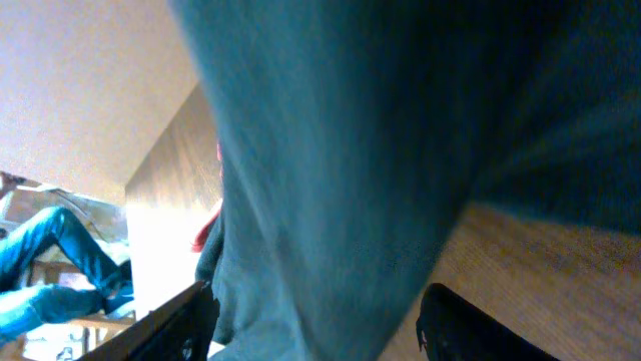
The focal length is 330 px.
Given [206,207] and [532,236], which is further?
[206,207]

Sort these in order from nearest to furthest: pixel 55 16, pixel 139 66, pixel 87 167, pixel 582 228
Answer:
pixel 582 228
pixel 55 16
pixel 139 66
pixel 87 167

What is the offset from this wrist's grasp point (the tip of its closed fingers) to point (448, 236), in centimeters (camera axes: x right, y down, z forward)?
(8.8, 0.3, 12.3)

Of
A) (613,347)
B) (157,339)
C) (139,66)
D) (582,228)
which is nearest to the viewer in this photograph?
(157,339)

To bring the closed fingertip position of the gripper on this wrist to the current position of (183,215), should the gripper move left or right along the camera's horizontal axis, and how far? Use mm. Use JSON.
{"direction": "left", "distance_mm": 187}

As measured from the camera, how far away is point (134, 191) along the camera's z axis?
0.602 meters

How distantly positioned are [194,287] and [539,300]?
0.183m

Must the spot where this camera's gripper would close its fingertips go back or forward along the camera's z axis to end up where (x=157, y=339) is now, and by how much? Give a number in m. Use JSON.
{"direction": "back", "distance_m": 0.032}

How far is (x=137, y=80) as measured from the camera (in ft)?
1.828

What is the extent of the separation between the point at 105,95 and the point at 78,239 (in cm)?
126.6

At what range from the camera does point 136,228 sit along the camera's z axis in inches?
21.15

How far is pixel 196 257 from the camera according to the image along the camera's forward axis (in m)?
0.395

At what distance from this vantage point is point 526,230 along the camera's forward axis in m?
0.192

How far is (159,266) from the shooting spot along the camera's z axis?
0.445m

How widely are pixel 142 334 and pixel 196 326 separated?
2.2 centimetres

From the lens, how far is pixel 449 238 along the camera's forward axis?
217mm

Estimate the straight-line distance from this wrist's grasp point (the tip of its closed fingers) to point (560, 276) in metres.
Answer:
0.155

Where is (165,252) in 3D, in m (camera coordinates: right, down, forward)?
(-0.210, 0.100, 0.448)

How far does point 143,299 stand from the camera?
440mm

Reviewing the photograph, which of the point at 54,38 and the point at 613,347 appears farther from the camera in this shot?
the point at 54,38

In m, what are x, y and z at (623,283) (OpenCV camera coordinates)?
(0.151, 0.051, 0.159)

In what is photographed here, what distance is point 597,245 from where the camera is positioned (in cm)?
17.0

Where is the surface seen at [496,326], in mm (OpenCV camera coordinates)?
(36, 30, 66)

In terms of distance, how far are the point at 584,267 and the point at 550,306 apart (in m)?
0.027

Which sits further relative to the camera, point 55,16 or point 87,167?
point 87,167

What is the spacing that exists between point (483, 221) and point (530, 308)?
55 millimetres

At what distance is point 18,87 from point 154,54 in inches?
7.99
